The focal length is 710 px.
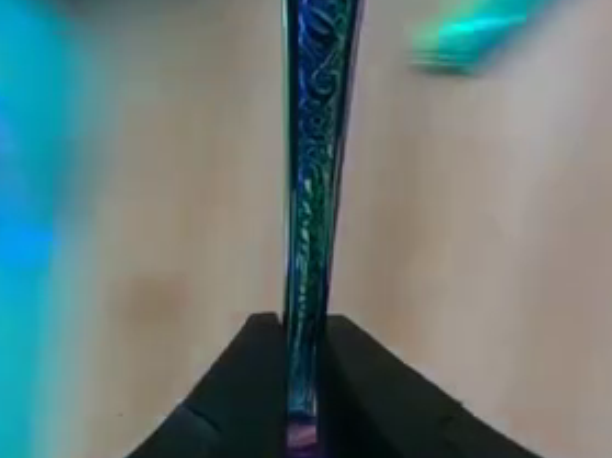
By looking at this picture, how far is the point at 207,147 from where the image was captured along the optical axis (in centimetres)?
22.4

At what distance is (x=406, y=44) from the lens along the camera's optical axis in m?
0.21

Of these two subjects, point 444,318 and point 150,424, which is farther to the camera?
point 150,424

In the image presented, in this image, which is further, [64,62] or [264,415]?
[64,62]

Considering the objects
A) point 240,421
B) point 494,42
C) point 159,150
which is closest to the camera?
point 240,421

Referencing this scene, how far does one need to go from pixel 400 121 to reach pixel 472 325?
0.210 feet

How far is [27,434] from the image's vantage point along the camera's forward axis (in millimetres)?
249

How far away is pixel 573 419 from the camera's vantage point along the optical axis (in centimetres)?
21.5

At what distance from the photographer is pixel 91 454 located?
9.66 inches

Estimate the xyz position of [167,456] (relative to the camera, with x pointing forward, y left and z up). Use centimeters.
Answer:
(6.3, 1.2, -2.1)

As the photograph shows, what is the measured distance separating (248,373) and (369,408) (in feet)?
0.05

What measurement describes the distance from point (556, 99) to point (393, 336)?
0.271ft

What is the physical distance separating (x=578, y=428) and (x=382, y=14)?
13.3 cm

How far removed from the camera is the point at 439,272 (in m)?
0.22

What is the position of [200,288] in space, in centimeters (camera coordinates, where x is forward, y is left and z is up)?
(23.0, 3.5, -1.9)

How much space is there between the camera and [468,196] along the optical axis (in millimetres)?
212

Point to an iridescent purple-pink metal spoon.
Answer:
[310,150]

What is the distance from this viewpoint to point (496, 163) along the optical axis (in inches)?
8.23
